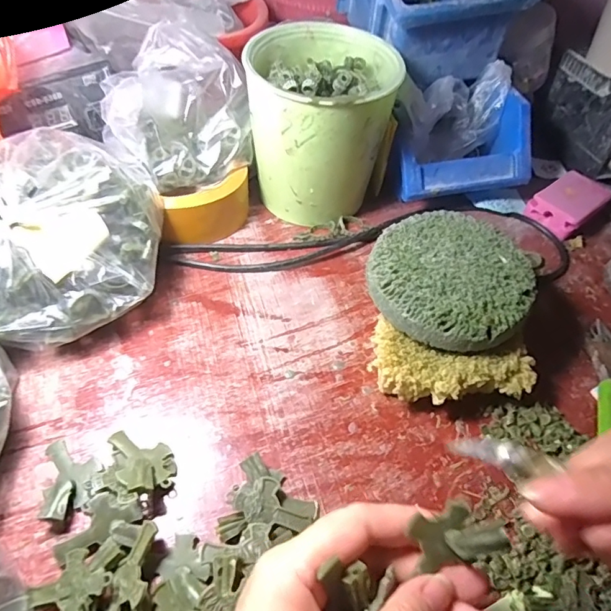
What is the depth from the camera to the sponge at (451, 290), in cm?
30.9
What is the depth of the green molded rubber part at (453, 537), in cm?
19.9
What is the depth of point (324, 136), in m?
0.335
